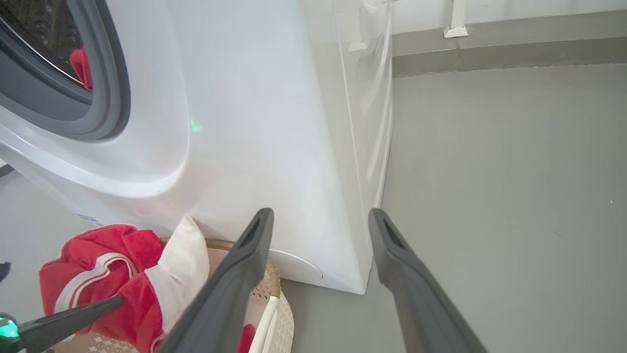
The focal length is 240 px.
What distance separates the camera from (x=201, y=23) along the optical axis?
12.2 centimetres

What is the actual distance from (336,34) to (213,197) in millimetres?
197

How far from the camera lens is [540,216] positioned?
41.5 cm

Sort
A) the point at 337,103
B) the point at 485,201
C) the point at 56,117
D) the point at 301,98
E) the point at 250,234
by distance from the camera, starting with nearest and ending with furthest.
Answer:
the point at 250,234, the point at 301,98, the point at 337,103, the point at 56,117, the point at 485,201

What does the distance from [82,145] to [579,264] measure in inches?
29.09

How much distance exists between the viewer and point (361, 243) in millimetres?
290

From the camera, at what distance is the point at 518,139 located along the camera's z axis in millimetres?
546

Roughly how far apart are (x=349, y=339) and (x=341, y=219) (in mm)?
238

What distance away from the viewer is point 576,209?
407mm

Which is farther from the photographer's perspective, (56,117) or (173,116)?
(56,117)

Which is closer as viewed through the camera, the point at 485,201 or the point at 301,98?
the point at 301,98

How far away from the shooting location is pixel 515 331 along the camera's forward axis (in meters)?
0.318

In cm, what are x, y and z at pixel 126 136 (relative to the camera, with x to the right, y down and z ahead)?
(-20.2, -6.6, 25.3)

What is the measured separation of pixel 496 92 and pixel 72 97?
0.962 m

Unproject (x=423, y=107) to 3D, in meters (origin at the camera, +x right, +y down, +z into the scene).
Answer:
(0.331, -0.268, 0.709)

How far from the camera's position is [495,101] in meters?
0.660

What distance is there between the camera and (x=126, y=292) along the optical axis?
0.264 m

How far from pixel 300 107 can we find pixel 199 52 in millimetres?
65

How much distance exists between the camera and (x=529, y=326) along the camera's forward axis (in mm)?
316

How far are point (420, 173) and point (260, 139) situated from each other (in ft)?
1.529

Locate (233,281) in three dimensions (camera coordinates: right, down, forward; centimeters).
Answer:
(-2.4, 2.6, 7.3)

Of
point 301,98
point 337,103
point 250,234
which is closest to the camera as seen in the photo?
point 250,234

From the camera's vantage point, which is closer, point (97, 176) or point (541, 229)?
point (97, 176)
